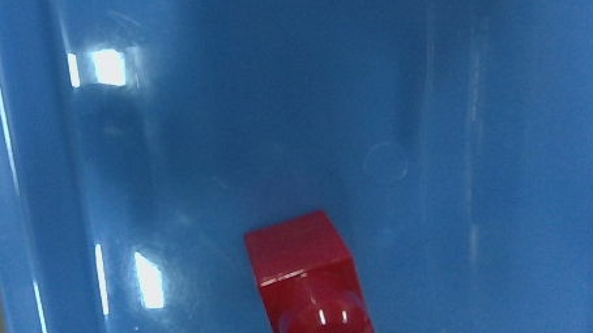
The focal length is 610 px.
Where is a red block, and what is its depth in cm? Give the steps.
Pixel: (301, 257)
Opposite edges: (267, 313), (358, 284)
Span in the image = √((358 − 267)² + (313 − 284)²) = 96 px
Physical span ≈ 3.0 cm
Distance = focal length × physical span ÷ span in the image = 610 × 3.0 ÷ 96 = 19.1 cm
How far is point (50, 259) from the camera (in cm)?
19.1
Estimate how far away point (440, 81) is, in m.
0.211
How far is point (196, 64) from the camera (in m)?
0.200
